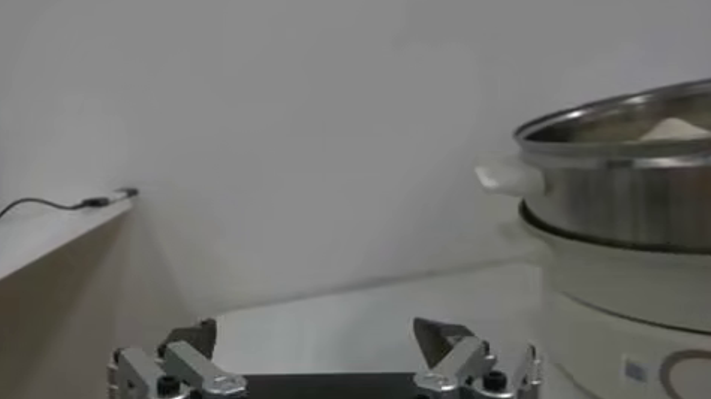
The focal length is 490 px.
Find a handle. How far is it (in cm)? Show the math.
Location: (511, 178)
Edges: (478, 177), (544, 177)
Apparent span = 544 - 478 = 66 px
Physical span: about 5.1 cm
Depth = focal length * physical span / apparent span = 490 * 5.1 / 66 = 37.9 cm
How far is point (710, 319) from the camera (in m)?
0.306
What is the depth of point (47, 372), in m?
0.858
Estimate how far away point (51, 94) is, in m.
0.744
